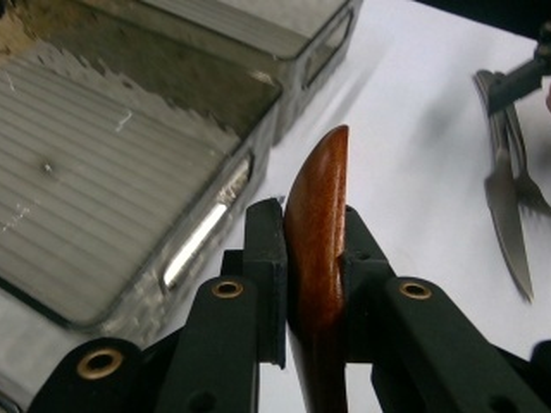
Question: Looking from the camera, how much further away is the fork @ (534, 195) than the spot at pixel (148, 262)? Tell me briefly.
Answer: 14.8 cm.

Question: What's the camera's distance to the spot at pixel (164, 172)? Answer in a sentence.
Answer: The depth is 25.5 cm.

Question: Please tell me the depth of the brown wooden utensil handle @ (326, 162) as seen from the camera. Answer in a sentence.
Answer: The depth is 8.6 cm.

Question: How far off is the spot at pixel (476, 228) from whoever took this picture? Tell me briefly.
Answer: 26.5 cm from the camera.

Question: Determine whether the spot at pixel (97, 348) or the spot at pixel (371, 57) is closer to the camera. Answer in a sentence.
Answer: The spot at pixel (97, 348) sits closer.

Question: Give me the range from the camera to the spot at pixel (477, 38). Answer in a sentence.
Answer: I'd estimate 40.1 cm.

Question: Give me the depth of the spot at pixel (6, 346). Tell me briefly.
Answer: 18.2 cm from the camera.

Question: Based on this photo, what's the distance between the fork @ (534, 195) and the brown wooden utensil handle @ (326, 162)? Tell me briefly.
Answer: Just about 27.2 cm.

